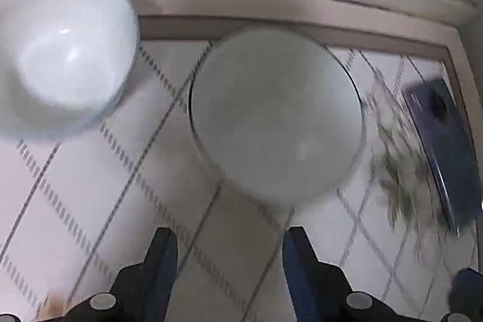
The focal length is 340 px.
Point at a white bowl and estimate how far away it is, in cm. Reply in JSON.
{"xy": [273, 106], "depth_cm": 26.8}
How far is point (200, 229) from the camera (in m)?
0.234
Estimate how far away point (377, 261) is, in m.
0.264
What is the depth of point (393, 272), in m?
0.266
